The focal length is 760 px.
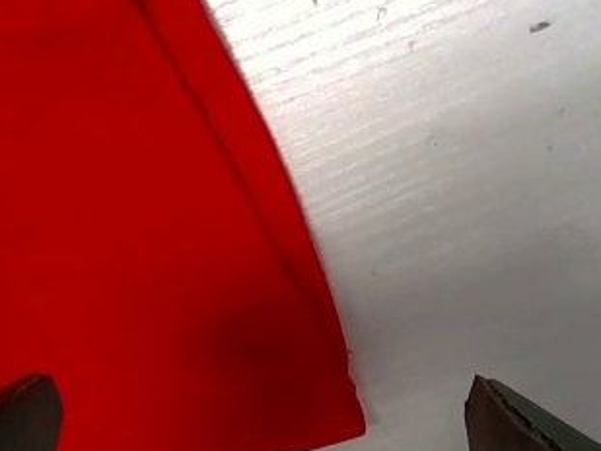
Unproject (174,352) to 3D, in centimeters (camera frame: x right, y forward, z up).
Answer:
(-3.5, 20.8, -3.5)

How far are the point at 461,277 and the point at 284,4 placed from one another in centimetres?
7.8

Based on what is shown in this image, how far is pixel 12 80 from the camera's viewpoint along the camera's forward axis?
0.198 meters

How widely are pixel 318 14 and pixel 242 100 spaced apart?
0.027 meters

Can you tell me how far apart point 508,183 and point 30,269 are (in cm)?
12.9

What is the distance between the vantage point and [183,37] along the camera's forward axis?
0.189 metres

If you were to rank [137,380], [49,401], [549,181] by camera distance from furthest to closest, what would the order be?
1. [137,380]
2. [549,181]
3. [49,401]

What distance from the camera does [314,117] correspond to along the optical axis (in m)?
0.189

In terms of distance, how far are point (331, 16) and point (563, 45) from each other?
0.173 feet

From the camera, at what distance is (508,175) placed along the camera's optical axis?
0.605 feet

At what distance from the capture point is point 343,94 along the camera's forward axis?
0.187m

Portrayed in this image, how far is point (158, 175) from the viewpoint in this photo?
198 mm

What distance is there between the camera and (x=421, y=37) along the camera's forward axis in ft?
0.594

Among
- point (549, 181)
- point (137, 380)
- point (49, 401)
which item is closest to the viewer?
point (49, 401)

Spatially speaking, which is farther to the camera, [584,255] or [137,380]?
[137,380]

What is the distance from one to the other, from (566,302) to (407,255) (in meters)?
0.041

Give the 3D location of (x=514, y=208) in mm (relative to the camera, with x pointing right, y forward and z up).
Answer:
(52, 186, 4)

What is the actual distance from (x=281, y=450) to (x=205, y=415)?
24 millimetres

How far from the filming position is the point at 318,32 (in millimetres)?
184

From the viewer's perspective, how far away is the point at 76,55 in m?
0.194

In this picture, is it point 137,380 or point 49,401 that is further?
point 137,380

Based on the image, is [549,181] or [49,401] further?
[549,181]

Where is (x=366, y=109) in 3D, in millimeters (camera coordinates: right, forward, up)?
(16, 186, 27)
